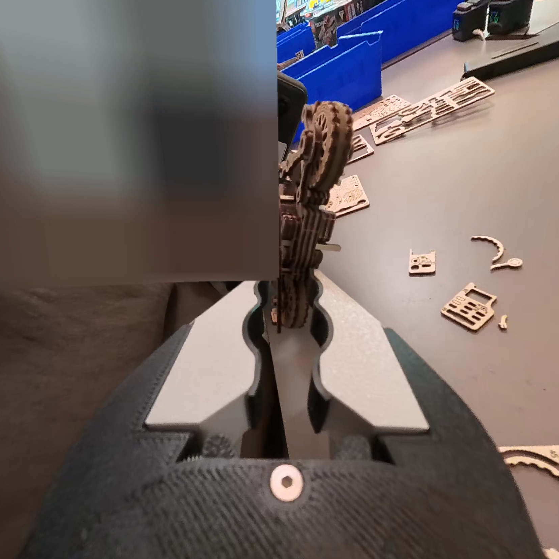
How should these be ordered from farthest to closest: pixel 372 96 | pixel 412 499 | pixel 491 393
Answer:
pixel 372 96 > pixel 491 393 > pixel 412 499

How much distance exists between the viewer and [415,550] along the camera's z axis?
39 mm

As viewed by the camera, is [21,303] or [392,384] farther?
[21,303]

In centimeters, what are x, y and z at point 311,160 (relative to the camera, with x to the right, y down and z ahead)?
(1.5, -5.2, 12.2)

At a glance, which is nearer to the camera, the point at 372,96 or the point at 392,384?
the point at 392,384

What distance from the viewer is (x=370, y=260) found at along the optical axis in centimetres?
28.2

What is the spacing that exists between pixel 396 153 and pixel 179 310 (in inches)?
14.89

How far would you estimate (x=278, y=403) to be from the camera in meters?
0.22

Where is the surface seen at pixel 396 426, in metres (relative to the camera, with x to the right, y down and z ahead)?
(0.027, 0.035, 0.060)

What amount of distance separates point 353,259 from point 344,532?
270 mm

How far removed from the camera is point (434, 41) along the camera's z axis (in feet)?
2.40

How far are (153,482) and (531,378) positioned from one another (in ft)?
0.69

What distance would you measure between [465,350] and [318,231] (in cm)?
14.5

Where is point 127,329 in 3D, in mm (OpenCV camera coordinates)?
(-113, 38, 205)

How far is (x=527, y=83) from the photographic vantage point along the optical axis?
15.76 inches

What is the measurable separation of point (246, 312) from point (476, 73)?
24.00 inches

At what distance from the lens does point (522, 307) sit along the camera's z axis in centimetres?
18.8

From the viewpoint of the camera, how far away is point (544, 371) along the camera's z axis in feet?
0.51

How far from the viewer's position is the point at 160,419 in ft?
0.21

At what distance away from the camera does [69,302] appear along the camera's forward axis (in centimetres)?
18.8

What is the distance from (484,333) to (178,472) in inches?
8.43

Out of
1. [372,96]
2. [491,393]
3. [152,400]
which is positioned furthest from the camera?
[372,96]

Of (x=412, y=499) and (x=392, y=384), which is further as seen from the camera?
(x=392, y=384)
